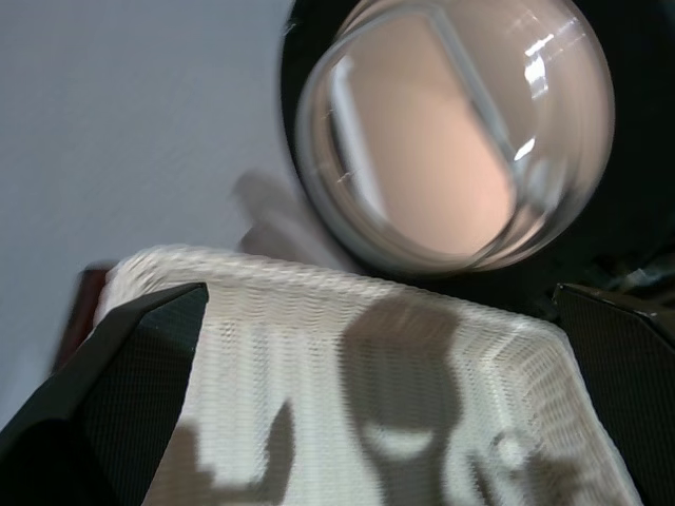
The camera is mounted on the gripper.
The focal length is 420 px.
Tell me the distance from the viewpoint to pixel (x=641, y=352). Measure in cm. 7.8 cm from the camera.
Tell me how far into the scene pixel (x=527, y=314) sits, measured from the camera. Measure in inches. Pixel (x=527, y=314) sits about 17.8 in away.
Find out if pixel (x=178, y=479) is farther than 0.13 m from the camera yep
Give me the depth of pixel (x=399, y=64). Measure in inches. 14.2 in from the camera.
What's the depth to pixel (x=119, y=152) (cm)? Looks like 73.2 cm.
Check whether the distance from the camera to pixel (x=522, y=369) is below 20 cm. nope
